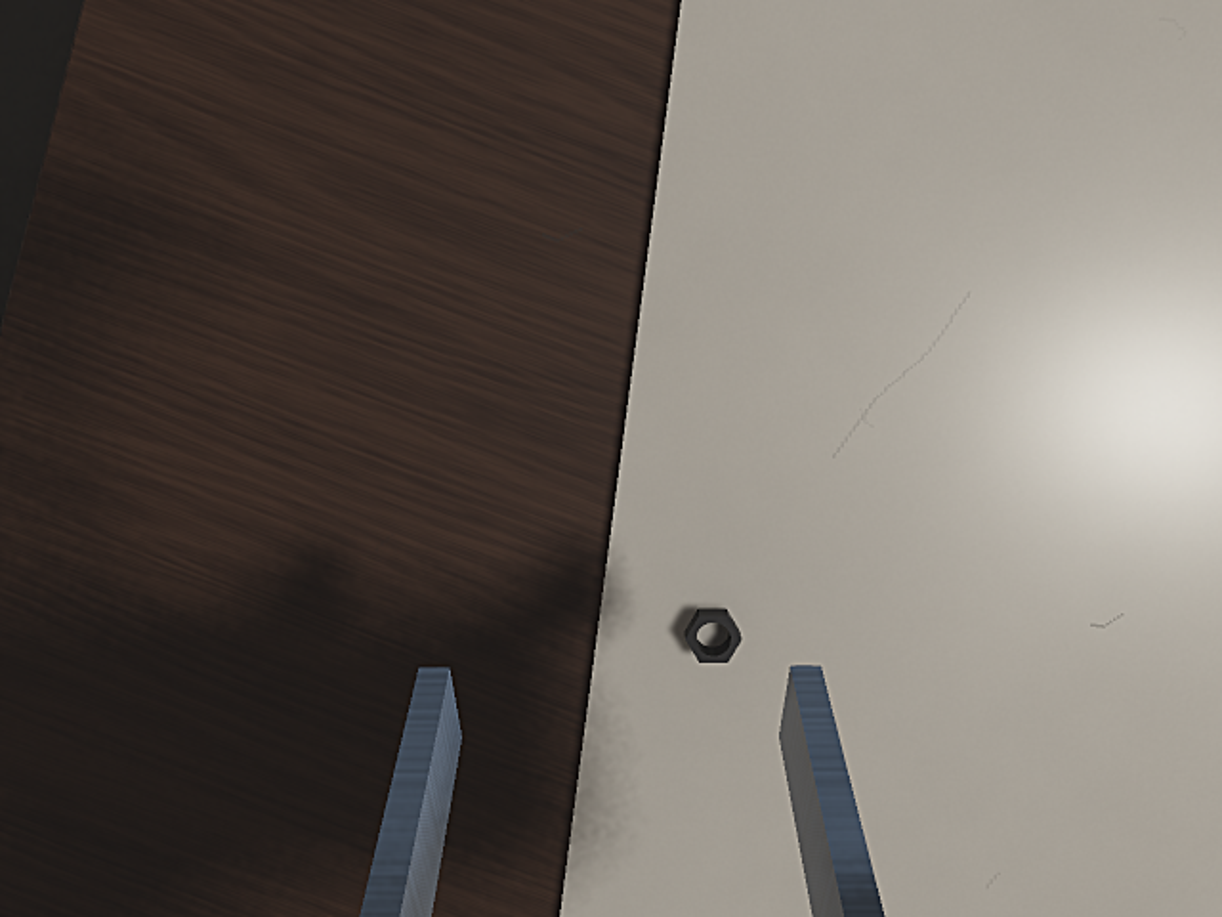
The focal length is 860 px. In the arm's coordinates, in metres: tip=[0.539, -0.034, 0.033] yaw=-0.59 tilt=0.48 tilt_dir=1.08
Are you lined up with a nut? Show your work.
Nut: pixel (720, 650)
Where the gripper would land: (632, 591)
Error right in the image ≈ 0.017 m
Error up in the image ≈ -0.010 m
Image right, in the arm's axes = (cos(yaw), sin(yaw)) = (cos(-0.59), sin(-0.59)) = (0.831, -0.556)
Image up, in the arm's axes = (-sin(yaw), cos(yaw)) = (0.556, 0.831)
Move = error right * image right + error up * image up = 0.017 * (0.831, -0.556) + (-0.010) * (0.556, 0.831) = (0.009, -0.018) m
Target = tip + move = (0.539, -0.034) + (0.009, -0.018) = (0.548, -0.052) m
Distance to move = sqrt(0.009^2 + (-0.018)^2) = 0.02012 m
Lined up (within 0.02 m)? 0.02012 >= 0.02, so no
